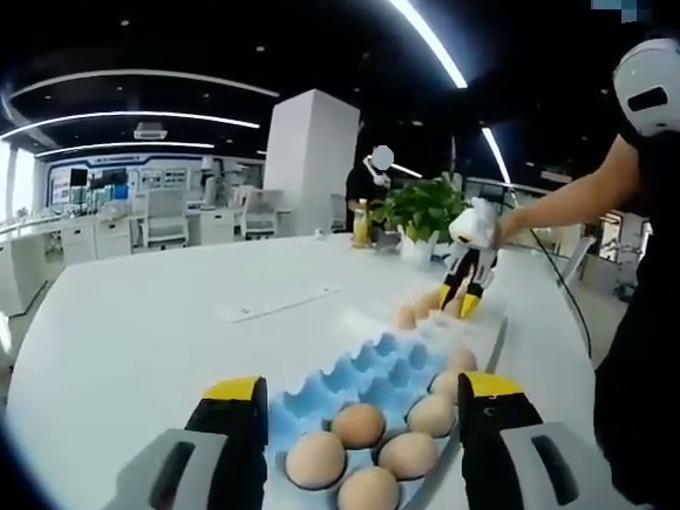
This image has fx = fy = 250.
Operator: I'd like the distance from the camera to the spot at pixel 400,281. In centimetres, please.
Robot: 68.0 centimetres
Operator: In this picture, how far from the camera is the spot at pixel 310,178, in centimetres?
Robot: 310.5 centimetres
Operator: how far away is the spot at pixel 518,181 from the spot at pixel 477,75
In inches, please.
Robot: 90.0 inches
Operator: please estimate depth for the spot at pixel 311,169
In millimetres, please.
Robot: 3085 millimetres
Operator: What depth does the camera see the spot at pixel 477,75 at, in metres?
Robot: 2.268 metres
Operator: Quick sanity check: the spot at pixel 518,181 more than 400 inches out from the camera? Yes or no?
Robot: no
